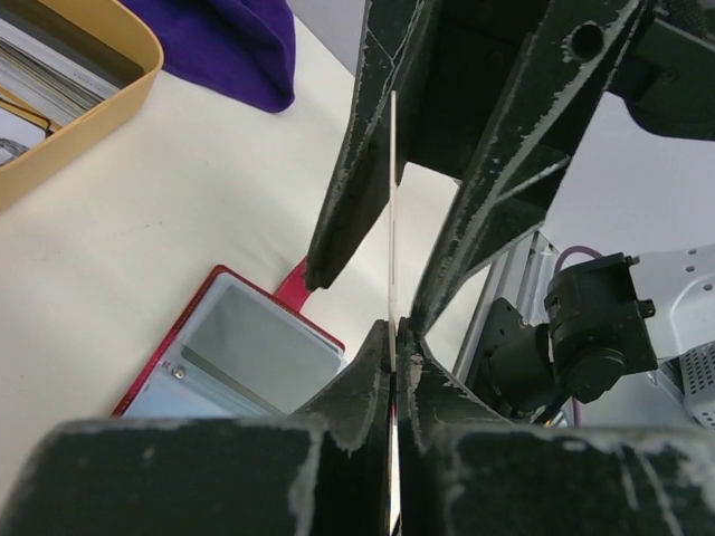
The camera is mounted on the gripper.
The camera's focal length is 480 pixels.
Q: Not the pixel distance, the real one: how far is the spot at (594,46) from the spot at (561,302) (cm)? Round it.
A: 27
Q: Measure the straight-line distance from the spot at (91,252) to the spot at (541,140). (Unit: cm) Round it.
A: 25
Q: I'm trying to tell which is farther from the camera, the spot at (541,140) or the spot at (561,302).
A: spot at (561,302)
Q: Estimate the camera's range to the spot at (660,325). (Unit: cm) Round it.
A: 30
